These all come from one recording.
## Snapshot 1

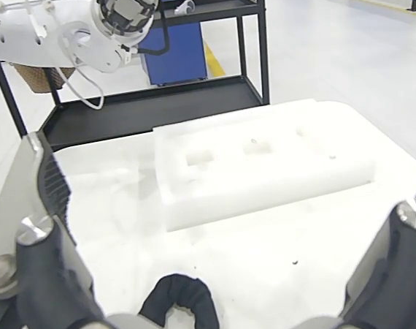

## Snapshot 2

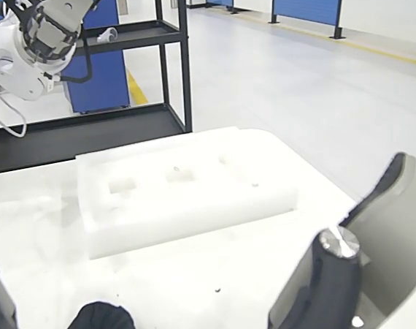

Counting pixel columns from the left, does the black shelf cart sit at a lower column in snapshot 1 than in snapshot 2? no
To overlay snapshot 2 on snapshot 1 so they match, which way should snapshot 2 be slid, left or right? right
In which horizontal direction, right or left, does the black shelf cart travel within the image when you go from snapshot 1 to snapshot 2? left
